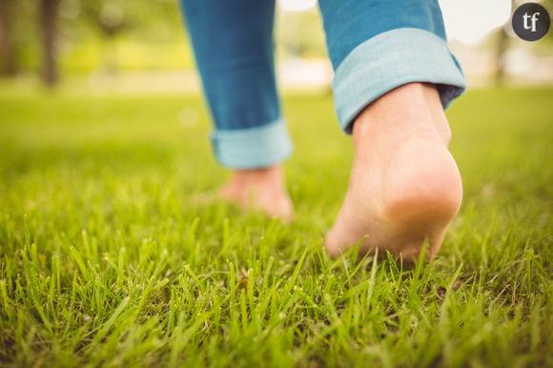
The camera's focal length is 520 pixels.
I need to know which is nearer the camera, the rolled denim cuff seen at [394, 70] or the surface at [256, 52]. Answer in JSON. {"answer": "rolled denim cuff seen at [394, 70]"}
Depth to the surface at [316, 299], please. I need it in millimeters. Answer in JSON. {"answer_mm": 430}
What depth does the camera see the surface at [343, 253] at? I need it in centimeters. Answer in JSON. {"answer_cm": 50.3}
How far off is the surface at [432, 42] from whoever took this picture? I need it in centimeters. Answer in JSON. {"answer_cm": 44.6}
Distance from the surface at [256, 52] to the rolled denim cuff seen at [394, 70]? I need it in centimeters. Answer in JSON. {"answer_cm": 22.4}
